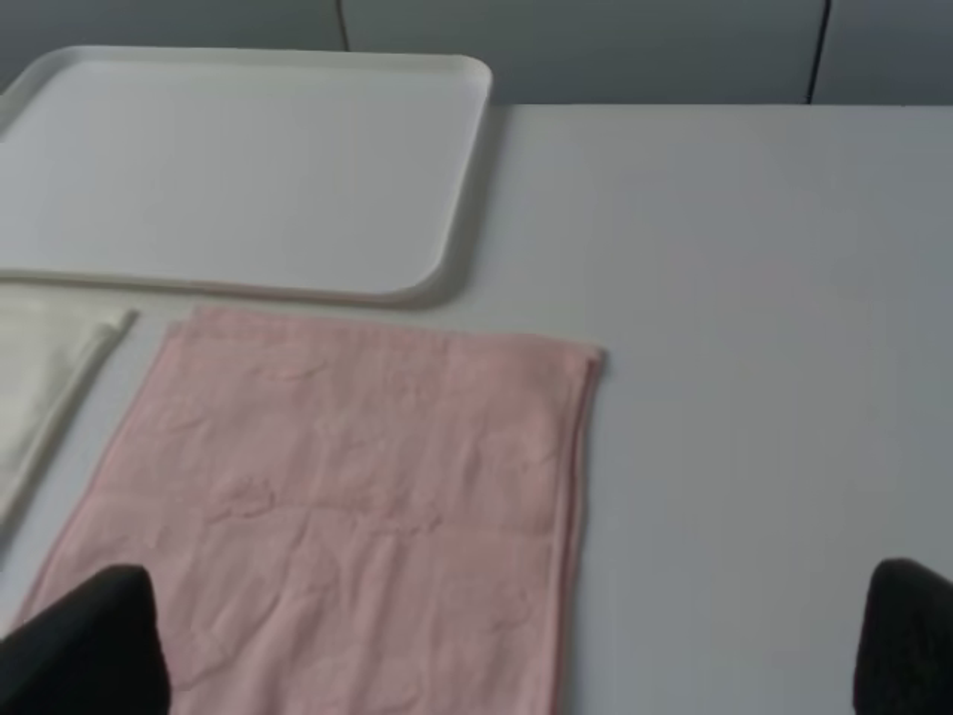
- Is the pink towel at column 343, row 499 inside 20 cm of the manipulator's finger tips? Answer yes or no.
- no
